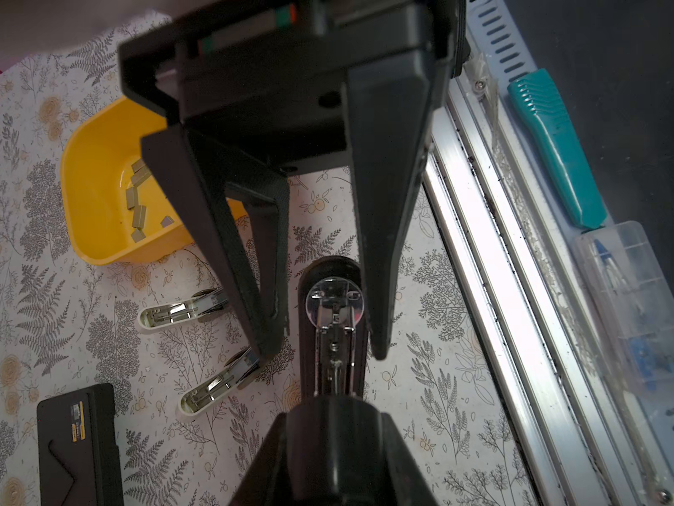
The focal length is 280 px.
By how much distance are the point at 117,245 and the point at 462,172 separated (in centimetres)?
40.2

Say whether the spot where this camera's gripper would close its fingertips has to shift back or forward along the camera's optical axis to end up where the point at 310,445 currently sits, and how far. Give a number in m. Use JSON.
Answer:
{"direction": "back", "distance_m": 0.023}

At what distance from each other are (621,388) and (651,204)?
0.481 feet

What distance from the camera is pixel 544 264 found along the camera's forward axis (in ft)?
0.834

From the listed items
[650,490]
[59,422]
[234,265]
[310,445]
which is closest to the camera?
[310,445]

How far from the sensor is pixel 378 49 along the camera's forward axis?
0.218 feet

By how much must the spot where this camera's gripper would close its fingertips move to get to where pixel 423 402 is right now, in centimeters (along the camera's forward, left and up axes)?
(16.8, -8.2, -7.7)

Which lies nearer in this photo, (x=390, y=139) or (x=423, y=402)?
(x=390, y=139)

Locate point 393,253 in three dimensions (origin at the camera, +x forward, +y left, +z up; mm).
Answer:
(80, -16, 0)

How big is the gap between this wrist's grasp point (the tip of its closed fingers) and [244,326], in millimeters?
45

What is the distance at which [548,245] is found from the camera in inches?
10.06

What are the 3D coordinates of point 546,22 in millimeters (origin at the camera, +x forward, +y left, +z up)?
(287, -205, 210)

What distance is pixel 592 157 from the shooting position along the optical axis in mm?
260

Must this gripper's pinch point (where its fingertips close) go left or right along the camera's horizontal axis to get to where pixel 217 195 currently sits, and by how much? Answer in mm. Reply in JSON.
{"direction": "left", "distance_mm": 37}

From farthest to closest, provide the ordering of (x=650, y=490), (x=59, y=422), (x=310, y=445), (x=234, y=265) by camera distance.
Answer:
(x=59, y=422) > (x=650, y=490) > (x=234, y=265) > (x=310, y=445)

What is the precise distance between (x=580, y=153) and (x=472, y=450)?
0.854 feet

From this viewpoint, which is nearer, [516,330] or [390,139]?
[390,139]

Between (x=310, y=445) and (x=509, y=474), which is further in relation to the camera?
(x=509, y=474)

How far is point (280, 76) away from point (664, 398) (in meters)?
0.329

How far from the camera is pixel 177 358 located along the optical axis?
32.7 cm

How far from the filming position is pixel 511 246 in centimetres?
26.4

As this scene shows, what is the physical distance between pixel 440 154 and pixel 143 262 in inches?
13.88

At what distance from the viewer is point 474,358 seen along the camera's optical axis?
257 mm

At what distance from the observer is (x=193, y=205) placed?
0.292 feet

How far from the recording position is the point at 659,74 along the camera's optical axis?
258 millimetres

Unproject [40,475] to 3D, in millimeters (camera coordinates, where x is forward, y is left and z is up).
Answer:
(347, 380, -266)

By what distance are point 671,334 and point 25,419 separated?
2.304 feet
